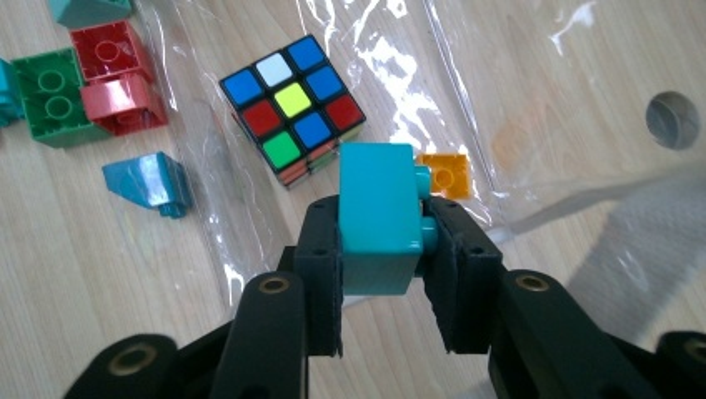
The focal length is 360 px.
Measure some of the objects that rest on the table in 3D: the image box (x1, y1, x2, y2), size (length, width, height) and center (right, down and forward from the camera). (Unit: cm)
blue sloped toy block: [103, 151, 191, 218], [3.6, 3.5, 3.2], [-11.4, -0.4, 20.8] cm
red toy block: [80, 75, 167, 136], [3.5, 2.2, 3.2], [-13.1, -5.4, 21.2] cm

